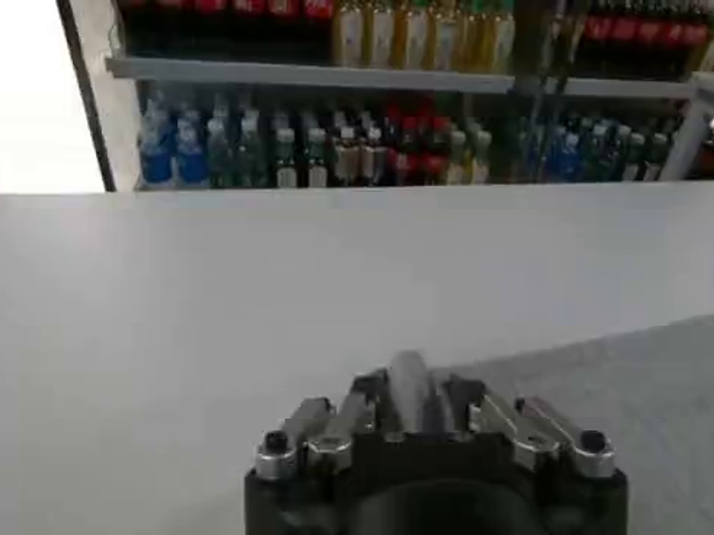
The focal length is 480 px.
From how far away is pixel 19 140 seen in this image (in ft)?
5.46

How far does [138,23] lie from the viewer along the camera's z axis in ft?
3.12

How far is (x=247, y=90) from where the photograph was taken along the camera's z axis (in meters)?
1.08

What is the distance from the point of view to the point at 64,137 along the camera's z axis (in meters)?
1.68

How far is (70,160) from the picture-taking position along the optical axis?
68.35 inches
